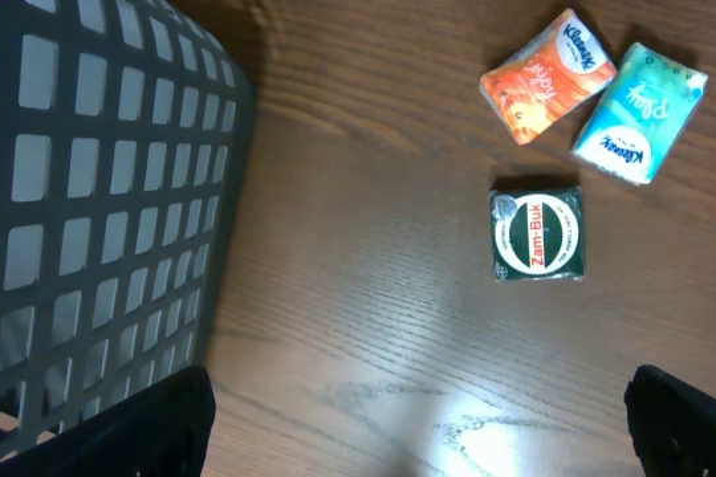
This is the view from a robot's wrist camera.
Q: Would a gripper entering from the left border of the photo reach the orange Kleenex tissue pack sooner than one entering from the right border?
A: no
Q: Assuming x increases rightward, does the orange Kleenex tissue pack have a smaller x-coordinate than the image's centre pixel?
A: no
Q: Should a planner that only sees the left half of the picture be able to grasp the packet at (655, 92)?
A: no
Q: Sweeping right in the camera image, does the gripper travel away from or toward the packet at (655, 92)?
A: toward
